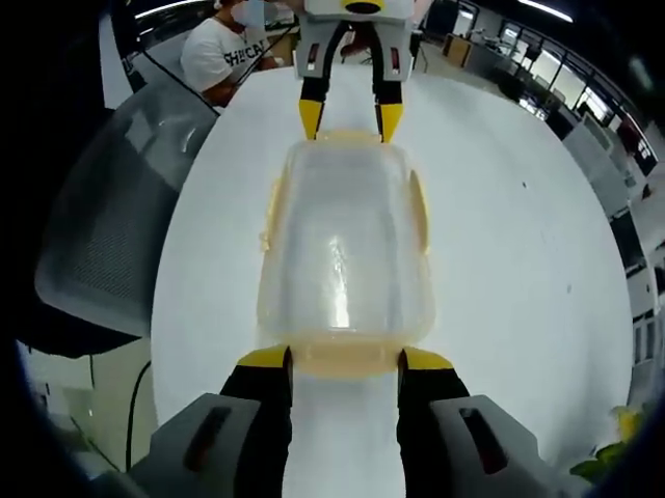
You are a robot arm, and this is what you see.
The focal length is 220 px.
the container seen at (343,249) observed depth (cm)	19.9
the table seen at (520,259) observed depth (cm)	23.0
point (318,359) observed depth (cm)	11.1
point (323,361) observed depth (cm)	11.1
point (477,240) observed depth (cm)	23.9
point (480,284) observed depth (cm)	21.4
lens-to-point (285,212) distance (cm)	21.8
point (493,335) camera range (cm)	18.9
